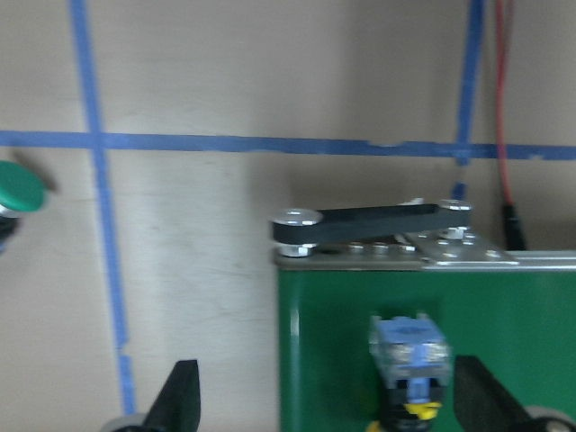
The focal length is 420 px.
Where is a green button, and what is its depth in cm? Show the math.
Position in the image: (21, 184)
Opposite edges: (22, 166), (22, 211)
Size in the image = 211 - 166 = 45 px
Real size ≈ 3.0 cm
Distance = focal length · real size / size in the image = 420 · 3.0 / 45 = 28.0 cm
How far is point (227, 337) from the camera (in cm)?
32.4
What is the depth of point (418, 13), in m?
0.260
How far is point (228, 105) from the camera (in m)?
0.274
